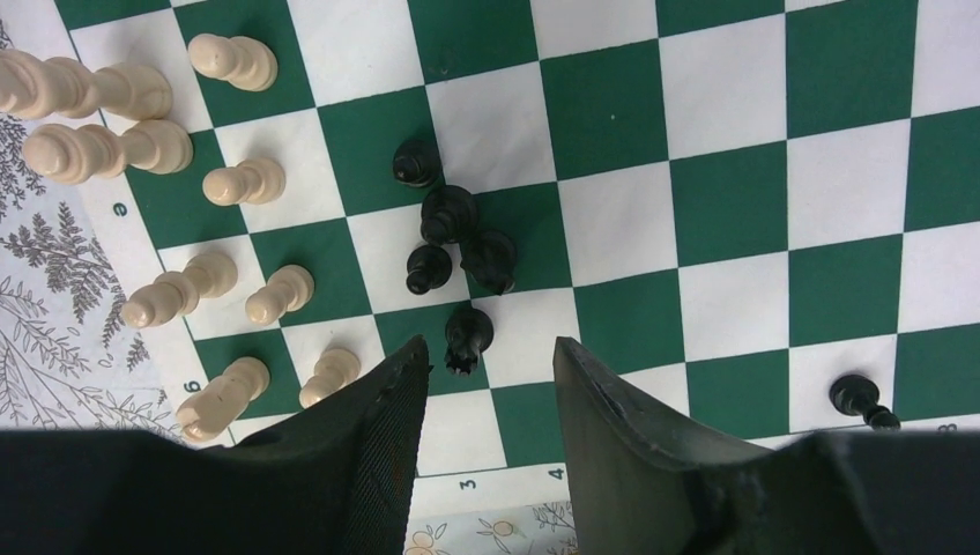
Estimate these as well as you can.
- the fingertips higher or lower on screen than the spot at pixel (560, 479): Higher
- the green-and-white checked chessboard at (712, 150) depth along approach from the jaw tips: 5.4 cm
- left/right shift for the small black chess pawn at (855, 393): Right: 13.0 cm
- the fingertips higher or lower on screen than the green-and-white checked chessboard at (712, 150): Lower
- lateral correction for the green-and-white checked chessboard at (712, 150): Right
